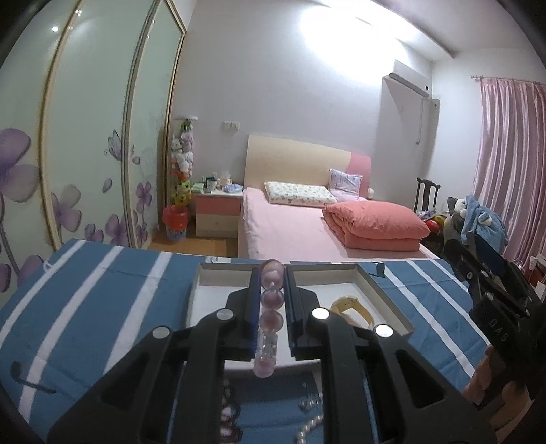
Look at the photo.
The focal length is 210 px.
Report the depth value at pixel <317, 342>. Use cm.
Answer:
It's roughly 6.6 cm from the lens.
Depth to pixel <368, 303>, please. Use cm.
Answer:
Approximately 34.9 cm.
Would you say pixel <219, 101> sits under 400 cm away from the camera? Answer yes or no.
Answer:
yes
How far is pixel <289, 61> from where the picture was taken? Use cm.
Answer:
I'd estimate 179.7 cm.
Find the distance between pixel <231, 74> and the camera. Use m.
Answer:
1.778 m or so.
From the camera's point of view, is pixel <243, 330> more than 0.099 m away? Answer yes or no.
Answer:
no
